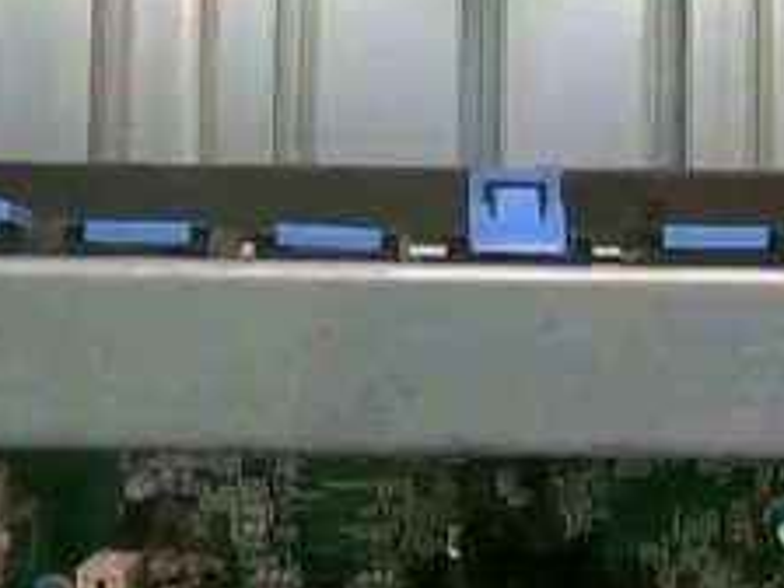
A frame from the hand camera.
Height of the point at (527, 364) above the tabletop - 169 millimeters
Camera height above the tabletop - 292 millimeters
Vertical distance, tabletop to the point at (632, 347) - 169 millimeters
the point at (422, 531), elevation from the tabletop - 19 millimeters
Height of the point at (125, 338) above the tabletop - 169 millimeters
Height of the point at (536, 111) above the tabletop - 0 millimeters
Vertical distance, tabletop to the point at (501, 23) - 0 millimeters
